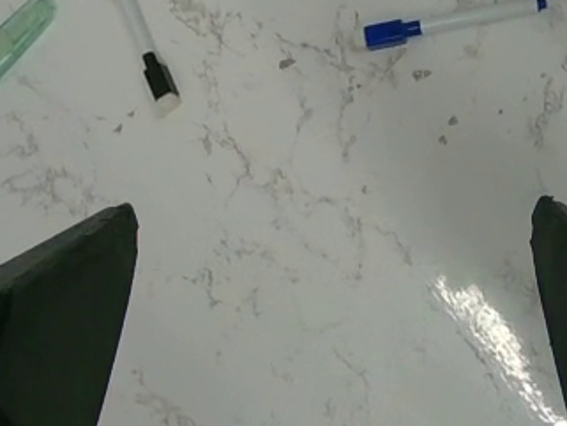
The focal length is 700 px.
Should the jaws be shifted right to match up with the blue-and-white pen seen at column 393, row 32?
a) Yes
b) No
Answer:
a
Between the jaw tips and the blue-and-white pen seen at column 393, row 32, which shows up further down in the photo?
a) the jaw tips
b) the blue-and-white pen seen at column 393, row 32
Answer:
a
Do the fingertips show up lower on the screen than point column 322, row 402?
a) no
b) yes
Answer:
a
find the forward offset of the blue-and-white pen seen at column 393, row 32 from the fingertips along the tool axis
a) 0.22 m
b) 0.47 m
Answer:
a
